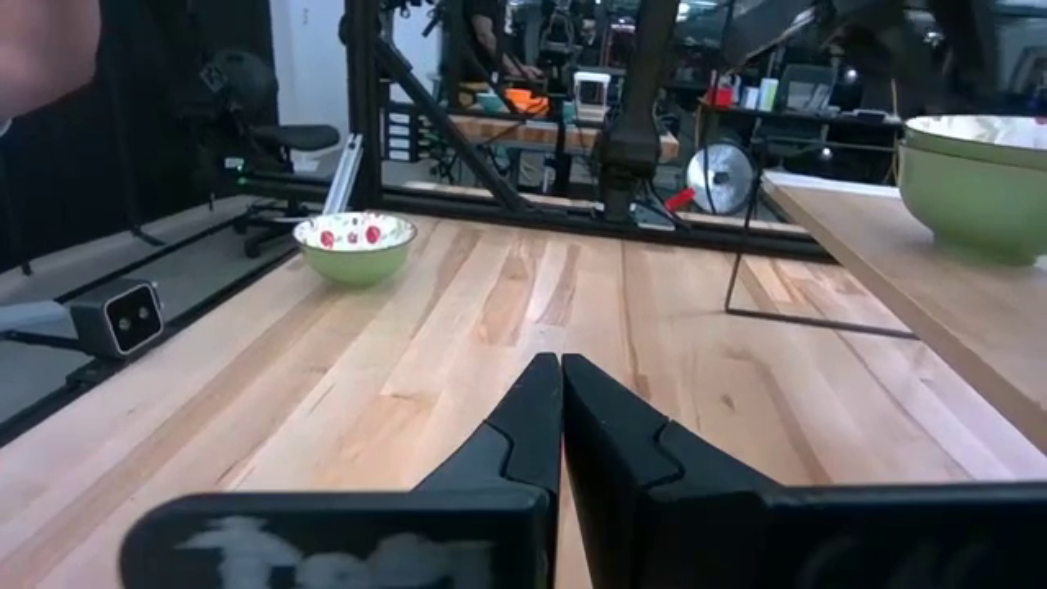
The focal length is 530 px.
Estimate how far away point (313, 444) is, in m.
0.33
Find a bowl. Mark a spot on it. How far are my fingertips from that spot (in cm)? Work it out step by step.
Where the fingertips would meet: pixel (573, 386), depth ~ 10.9 cm
Bowl: pixel (357, 234), depth ~ 58.9 cm
Forward = object depth - fingertip depth = 58.9 - 10.9 = 48.0 cm
Right of the fingertips ~ -19.3 cm
Down from the fingertips ~ -8.6 cm
Straight-line distance = sqrt(forward**2 + right**2 + down**2) = sqrt(48.0**2 + (-19.3)**2 + (-8.6)**2) = 52.4 cm
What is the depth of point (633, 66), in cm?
63.8
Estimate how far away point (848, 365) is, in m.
0.48
